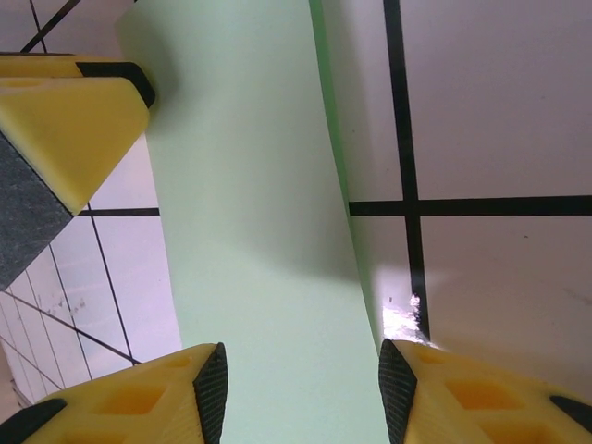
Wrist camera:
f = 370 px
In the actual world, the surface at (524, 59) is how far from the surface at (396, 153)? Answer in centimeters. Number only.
3.1
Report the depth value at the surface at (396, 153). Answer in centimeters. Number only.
9.0
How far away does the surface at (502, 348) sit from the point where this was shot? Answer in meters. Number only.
0.086
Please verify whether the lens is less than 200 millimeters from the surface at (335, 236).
Yep
